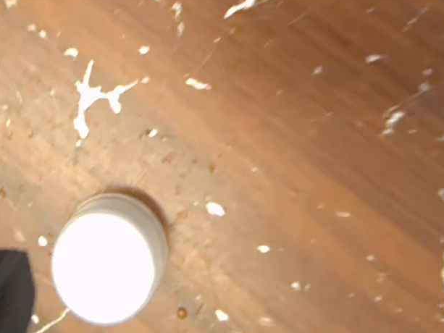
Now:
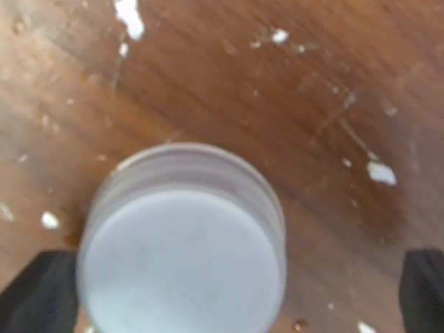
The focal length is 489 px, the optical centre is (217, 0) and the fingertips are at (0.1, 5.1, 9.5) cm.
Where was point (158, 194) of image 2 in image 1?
[87, 215]
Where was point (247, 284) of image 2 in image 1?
[136, 269]
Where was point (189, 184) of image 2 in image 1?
[104, 210]
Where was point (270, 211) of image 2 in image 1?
[150, 227]
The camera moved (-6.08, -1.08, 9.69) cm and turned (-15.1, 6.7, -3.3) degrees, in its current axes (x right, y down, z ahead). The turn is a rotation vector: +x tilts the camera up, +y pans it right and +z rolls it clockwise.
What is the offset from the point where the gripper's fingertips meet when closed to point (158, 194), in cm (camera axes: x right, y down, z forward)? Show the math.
Match in image 1: (87, 215)
Lens distortion: small
With the camera's turn undone = (87, 215) rotated by (15.1, -6.7, 3.3) degrees = (27, 70)
Parallax in x = 27 - 158 = -131 px
Pixels from centre = 27 - 217 = -190 px
Depth = (focal length · move right - pixels from centre · move ahead) / parallax = (489 · (-6.08) - (-190) · 9.69) / (-131) = (-2973.12 - (-1841.1)) / (-131) = -1132.02 / (-131) = 8.6 cm
Right of the camera ≈ -1.1 cm
Down from the camera ≈ 3.2 cm
From the fingertips = (right, down, depth) - fingertips = (-1.1, 3.2, 8.6) - (0.1, 5.1, 9.5) = (-1.2, -1.9, -0.9) cm
Would closing now pinch that exact spot? no
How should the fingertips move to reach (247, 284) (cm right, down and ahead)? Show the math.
Match in image 1: (136, 269)
Lens distortion: small
With the camera's turn undone = (136, 269) rotated by (15.1, -6.7, 3.3) degrees = (76, 118)
Parallax in x = 76 - 247 = -171 px
Pixels from centre = 76 - 217 = -141 px
Depth = (focal length · move right - pixels from centre · move ahead) / parallax = (489 · (-6.08) - (-141) · 9.69) / (-171) = (-2973.12 - (-1366.29)) / (-171) = -1606.83 / (-171) = 9.4 cm
Right of the camera ≈ 0.6 cm
Down from the camera ≈ 5.1 cm
From the fingertips = (right, down, depth) - fingertips = (0.6, 5.1, 9.4) - (0.1, 5.1, 9.5) = (0.5, 0.0, -0.1) cm
Would closing now pinch that exact spot? yes
